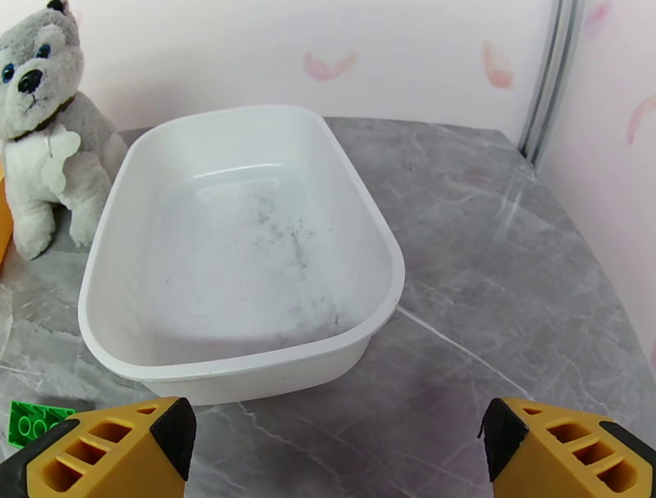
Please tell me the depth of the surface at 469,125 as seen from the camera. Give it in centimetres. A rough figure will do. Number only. 44
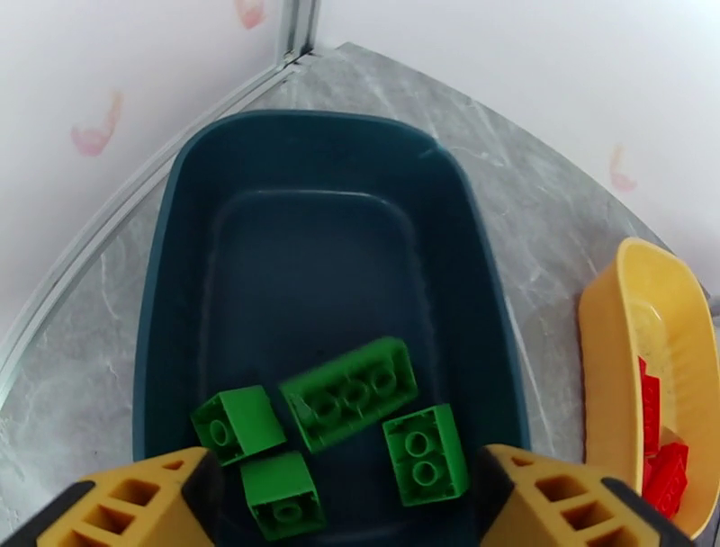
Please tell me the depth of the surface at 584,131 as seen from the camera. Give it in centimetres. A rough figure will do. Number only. 32
